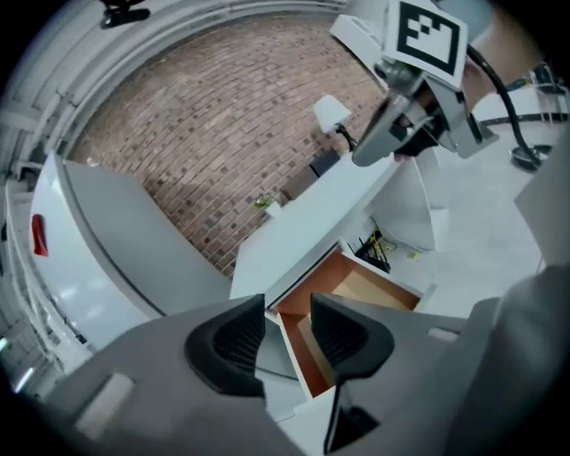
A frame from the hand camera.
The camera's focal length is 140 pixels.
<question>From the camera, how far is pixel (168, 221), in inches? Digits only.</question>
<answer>26.1</answer>
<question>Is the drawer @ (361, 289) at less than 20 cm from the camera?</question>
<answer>no</answer>
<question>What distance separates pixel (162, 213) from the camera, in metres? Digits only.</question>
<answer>0.653</answer>
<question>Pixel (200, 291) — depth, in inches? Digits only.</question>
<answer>20.0</answer>
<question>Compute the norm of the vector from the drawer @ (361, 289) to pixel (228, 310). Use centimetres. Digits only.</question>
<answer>44.2</answer>
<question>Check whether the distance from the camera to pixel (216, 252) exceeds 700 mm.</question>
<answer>yes</answer>
